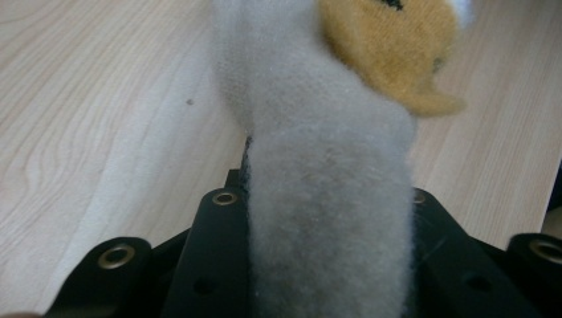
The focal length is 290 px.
> So how far away from us is the surface at (x=51, y=52) in this picture?
That's 17.0 cm.
> Is the surface at (x=211, y=69) farther from the camera than the surface at (x=314, y=264)?
yep
> Need to know if the surface at (x=302, y=151) is further from the camera than the surface at (x=178, y=61).
nope
> For the log: distance between the surface at (x=178, y=61) and the surface at (x=302, y=151)?
Around 14.3 cm.
